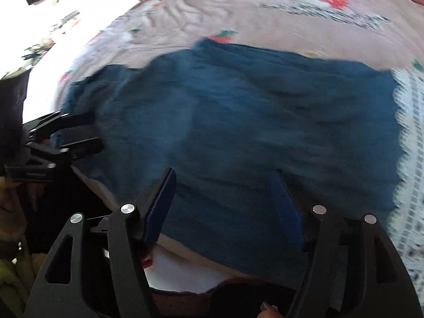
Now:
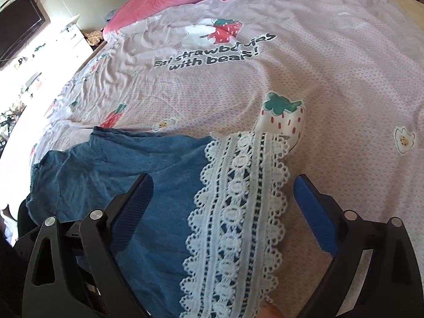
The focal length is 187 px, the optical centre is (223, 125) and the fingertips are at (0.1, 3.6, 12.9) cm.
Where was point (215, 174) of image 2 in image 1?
[410, 99]
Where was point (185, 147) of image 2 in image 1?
[361, 74]
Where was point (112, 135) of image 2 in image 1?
[242, 50]
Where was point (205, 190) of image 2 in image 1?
[404, 112]
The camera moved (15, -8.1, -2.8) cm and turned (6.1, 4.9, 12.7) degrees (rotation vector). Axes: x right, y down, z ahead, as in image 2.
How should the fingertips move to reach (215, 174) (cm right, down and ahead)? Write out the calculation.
Same point in image 1: (410, 99)
Lens distortion: too large to triangulate
Depth ≈ 13.8 cm
Right of the camera = (x - centre x) × depth / focal length = (215 - 223) × 13.8 / 187 = -0.6 cm
Down from the camera = (y - centre y) × depth / focal length = (174 - 125) × 13.8 / 187 = 3.6 cm
From the fingertips = (right, down, depth) - fingertips = (-0.6, 3.6, 13.8) - (0.1, 3.6, 12.9) = (-0.7, 0.0, 0.9) cm
If I closed now, would that point be between the fingertips? maybe
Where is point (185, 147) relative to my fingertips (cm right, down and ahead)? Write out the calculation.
Same point in image 1: (361, 74)
Lens distortion: too large to triangulate
Depth ≈ 17.8 cm
Right of the camera = (x - centre x) × depth / focal length = (185 - 223) × 17.8 / 187 = -3.6 cm
Down from the camera = (y - centre y) × depth / focal length = (147 - 125) × 17.8 / 187 = 2.1 cm
From the fingertips = (right, down, depth) - fingertips = (-3.6, 2.1, 17.8) - (0.1, 3.6, 12.9) = (-3.7, -1.5, 4.9) cm
If I closed now, would that point be between the fingertips? no
